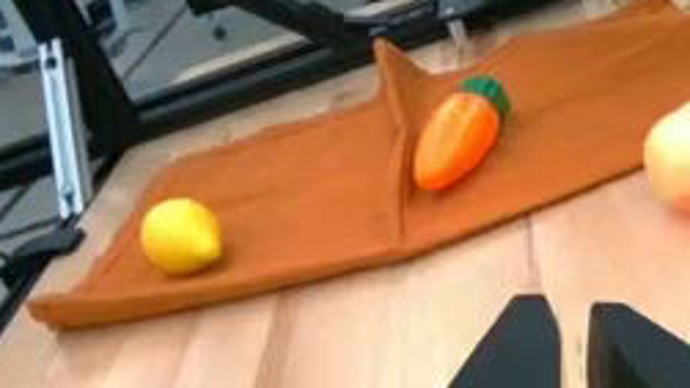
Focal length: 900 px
1. If air were blown at the yellow lemon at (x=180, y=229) from the photo's middle outward, which way would the yellow lemon be pushed, right or left?
left
2. Which vertical line of a 3x3 composition grid lies closer to the yellow lemon: right or left?
left
